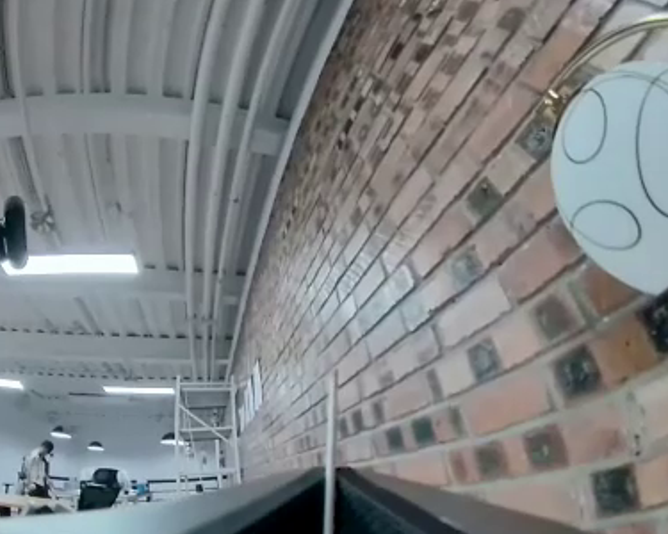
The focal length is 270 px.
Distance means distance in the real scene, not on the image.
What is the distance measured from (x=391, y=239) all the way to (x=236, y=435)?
2.72 meters

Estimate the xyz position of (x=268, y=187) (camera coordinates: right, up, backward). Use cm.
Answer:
(-53.5, 66.2, -221.5)

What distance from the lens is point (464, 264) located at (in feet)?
1.17

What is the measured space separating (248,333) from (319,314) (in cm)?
150.9

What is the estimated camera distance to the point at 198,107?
4.226 feet

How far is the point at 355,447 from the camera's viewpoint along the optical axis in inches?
19.97

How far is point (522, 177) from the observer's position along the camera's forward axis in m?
0.29

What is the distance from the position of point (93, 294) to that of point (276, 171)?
252.8 centimetres

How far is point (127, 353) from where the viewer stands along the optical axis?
3.30 meters

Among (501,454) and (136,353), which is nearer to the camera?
(501,454)

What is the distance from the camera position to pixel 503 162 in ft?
1.04

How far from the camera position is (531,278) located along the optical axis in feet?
0.86

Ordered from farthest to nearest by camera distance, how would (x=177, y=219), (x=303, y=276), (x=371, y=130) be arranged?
(x=177, y=219) → (x=303, y=276) → (x=371, y=130)

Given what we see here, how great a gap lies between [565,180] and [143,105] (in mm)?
2048

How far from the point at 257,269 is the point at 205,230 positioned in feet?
1.75

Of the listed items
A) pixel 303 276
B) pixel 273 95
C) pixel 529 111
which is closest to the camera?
pixel 529 111

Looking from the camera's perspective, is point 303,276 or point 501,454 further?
point 303,276

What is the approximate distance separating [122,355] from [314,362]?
4085 mm

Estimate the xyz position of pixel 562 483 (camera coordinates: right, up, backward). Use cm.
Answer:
(23.5, -20.2, -16.4)

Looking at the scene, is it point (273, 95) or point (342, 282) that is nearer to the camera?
point (342, 282)

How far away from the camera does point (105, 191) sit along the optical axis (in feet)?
6.05

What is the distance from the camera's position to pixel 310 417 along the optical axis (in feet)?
2.45

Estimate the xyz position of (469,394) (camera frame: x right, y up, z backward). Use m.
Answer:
(0.179, -0.159, -0.301)
